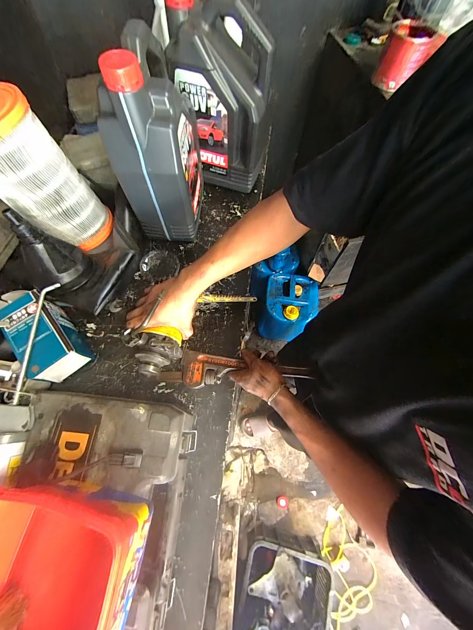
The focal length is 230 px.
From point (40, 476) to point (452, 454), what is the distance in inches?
18.90

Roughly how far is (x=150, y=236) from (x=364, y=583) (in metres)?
1.732

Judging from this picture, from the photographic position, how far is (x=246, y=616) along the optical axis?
0.897 metres

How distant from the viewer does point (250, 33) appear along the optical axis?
0.428 metres

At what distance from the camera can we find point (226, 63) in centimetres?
47.2

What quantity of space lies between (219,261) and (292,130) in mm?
1033

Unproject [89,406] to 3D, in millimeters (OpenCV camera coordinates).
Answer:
(-250, 156, 395)

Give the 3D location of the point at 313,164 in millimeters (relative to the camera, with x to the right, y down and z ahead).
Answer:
(111, -218, 336)

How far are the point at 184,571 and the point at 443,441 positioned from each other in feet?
1.542

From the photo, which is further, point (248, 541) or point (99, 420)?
point (248, 541)

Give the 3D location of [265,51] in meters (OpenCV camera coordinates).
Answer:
(0.057, -0.528, 0.464)

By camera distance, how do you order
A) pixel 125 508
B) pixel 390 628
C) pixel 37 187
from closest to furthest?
pixel 125 508, pixel 37 187, pixel 390 628

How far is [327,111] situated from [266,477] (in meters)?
1.598

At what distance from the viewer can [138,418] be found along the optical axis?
1.277 feet

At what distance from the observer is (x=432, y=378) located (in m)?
0.188

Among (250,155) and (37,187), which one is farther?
(250,155)

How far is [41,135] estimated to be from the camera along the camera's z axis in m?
0.413

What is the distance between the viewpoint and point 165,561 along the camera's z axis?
34.8 cm

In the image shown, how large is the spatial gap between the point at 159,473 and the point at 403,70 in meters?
1.032

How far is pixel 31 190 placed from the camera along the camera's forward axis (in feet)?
1.429

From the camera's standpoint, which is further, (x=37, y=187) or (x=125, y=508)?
(x=37, y=187)

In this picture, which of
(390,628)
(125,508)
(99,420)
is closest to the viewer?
(125,508)

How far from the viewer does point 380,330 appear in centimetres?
24.6
